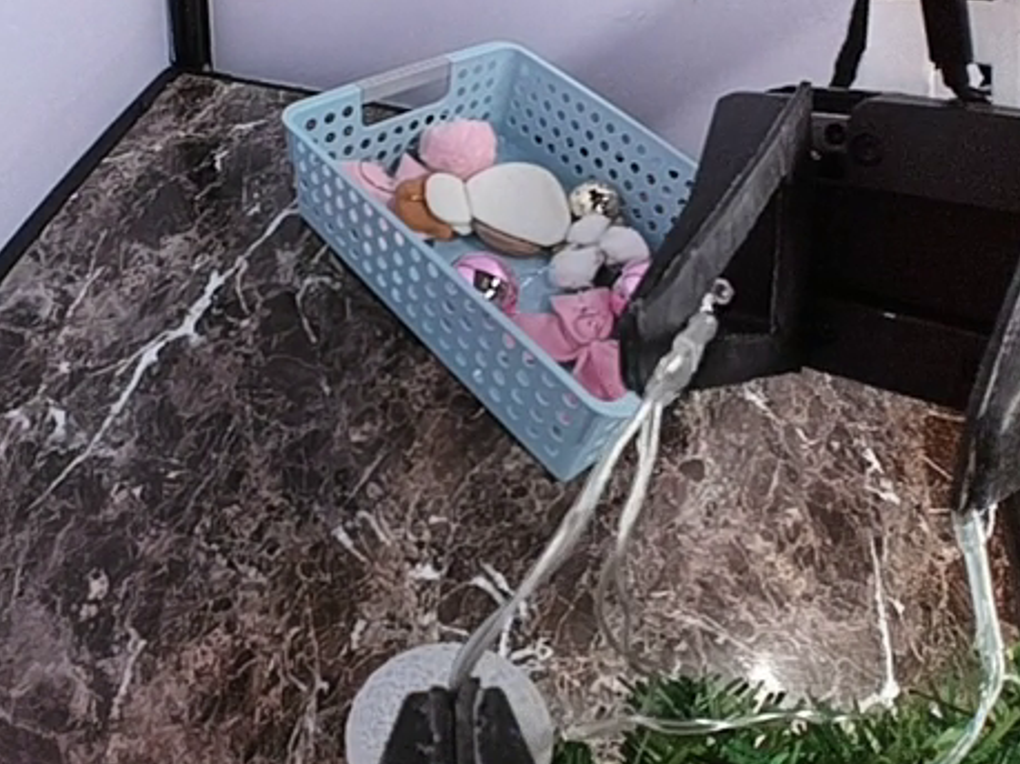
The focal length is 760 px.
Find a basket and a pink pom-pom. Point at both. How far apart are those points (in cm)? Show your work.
Basket: pixel (558, 125), depth ≈ 56.3 cm
Pink pom-pom: pixel (461, 147), depth ≈ 54.1 cm
Offset across the image ≈ 7.9 cm
Depth offset = 56.3 - 54.1 = 2.2 cm
Total distance = √(offset across the image² + depth offset²) = √(7.9² + 2.2²) = 8.2 cm
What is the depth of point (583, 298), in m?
0.48
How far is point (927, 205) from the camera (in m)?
0.14
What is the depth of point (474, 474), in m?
0.41
